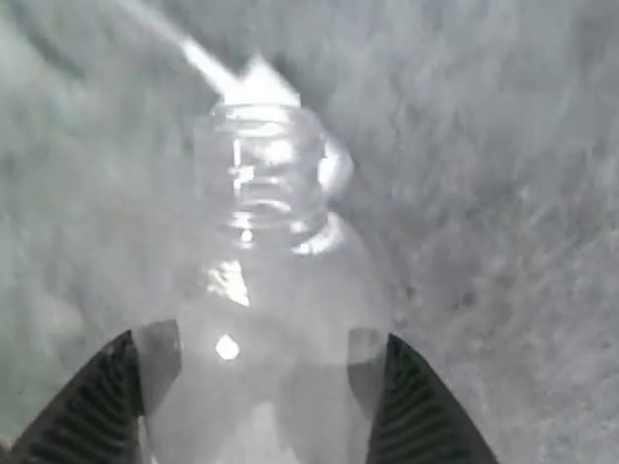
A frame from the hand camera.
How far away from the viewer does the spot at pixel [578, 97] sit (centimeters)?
About 22.2cm
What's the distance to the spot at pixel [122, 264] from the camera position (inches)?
About 7.8in
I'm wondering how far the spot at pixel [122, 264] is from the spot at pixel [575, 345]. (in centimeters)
About 17.4cm
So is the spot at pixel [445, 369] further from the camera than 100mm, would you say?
Yes
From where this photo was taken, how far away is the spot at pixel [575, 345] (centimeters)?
About 24.0cm
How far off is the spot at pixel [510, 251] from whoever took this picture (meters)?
About 0.228m
